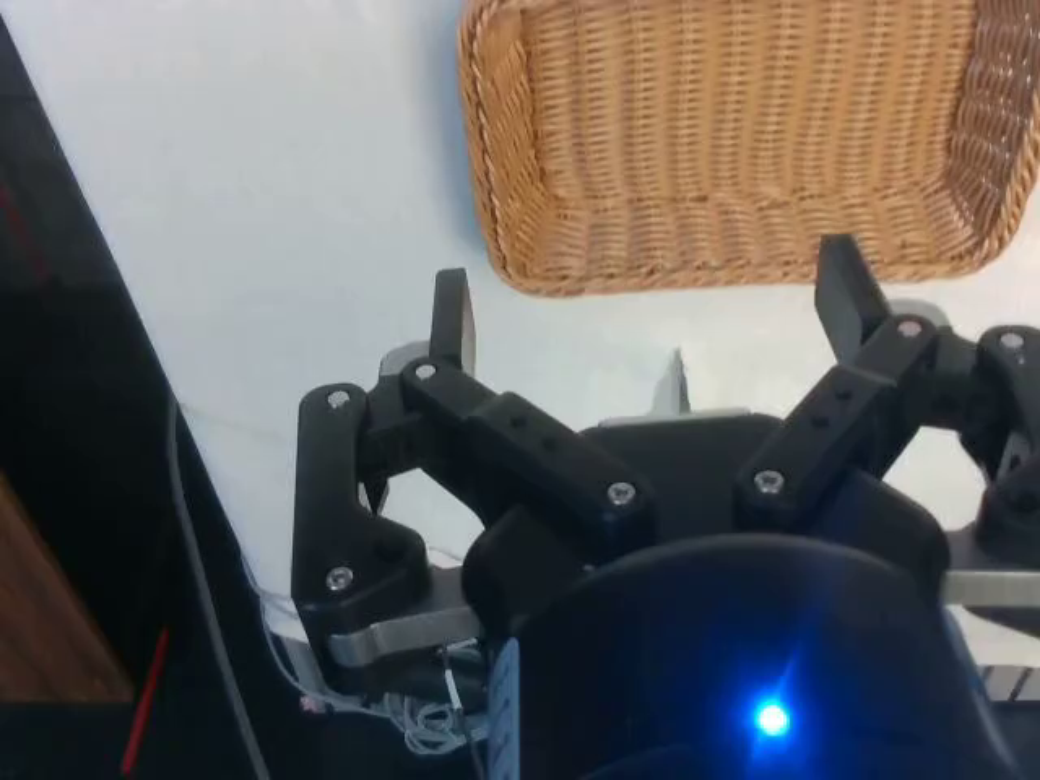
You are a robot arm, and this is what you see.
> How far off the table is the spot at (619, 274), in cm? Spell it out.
Five centimetres.
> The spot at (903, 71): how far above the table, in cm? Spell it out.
Zero centimetres.
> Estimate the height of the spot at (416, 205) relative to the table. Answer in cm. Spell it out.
Zero centimetres.
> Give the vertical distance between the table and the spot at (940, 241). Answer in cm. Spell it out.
Three centimetres.
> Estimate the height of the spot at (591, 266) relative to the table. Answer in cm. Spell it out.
Four centimetres.
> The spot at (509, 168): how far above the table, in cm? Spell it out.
Four centimetres.
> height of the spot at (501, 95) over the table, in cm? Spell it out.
Four centimetres.
